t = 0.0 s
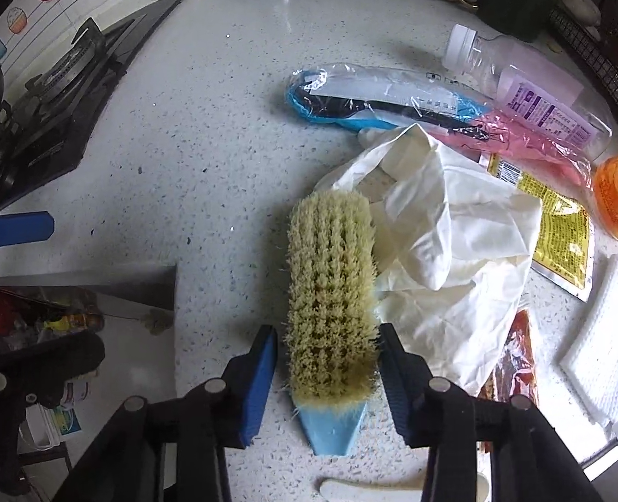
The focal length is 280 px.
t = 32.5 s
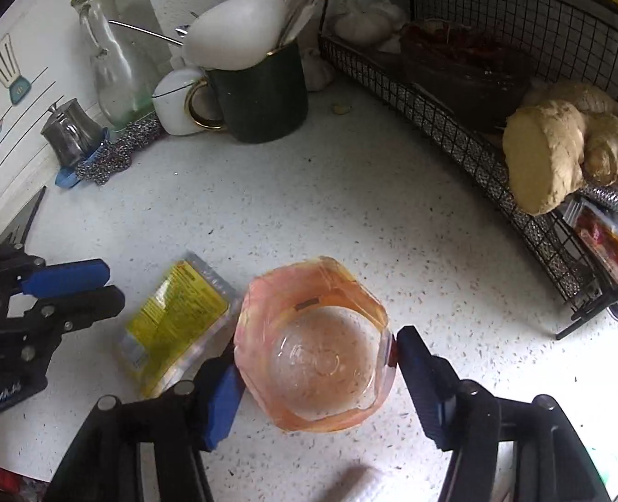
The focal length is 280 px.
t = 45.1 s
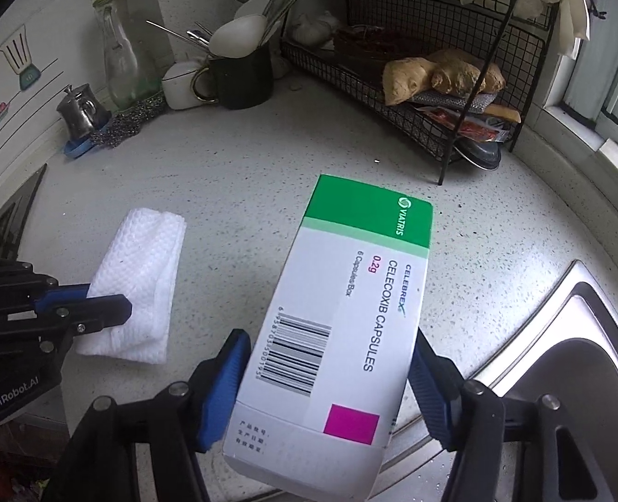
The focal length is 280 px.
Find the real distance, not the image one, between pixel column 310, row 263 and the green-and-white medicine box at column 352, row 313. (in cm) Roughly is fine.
3 cm.

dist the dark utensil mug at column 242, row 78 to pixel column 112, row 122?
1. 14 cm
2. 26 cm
2

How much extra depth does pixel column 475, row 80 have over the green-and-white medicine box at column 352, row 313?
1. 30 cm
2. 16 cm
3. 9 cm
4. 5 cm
3

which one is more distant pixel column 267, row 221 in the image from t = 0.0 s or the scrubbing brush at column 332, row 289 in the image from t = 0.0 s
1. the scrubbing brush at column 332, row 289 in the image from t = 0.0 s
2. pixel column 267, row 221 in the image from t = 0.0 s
2

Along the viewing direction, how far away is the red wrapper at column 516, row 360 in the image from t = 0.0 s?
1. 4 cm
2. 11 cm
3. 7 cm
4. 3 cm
2

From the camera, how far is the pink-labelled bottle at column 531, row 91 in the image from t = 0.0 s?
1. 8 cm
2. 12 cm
2

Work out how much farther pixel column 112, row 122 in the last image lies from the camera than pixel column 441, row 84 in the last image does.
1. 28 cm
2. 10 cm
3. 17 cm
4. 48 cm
3

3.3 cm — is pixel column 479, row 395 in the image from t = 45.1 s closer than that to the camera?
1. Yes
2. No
2

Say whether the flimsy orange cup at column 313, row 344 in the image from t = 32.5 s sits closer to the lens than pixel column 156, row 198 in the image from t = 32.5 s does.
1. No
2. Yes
2

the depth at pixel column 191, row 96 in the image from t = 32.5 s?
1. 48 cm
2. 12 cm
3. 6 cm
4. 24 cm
4

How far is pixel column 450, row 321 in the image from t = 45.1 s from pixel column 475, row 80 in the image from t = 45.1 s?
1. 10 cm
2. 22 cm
2

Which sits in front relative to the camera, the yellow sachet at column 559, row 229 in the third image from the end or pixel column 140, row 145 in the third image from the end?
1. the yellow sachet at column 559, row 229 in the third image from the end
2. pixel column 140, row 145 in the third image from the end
1

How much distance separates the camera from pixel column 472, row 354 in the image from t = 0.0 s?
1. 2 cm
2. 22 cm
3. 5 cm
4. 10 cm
4

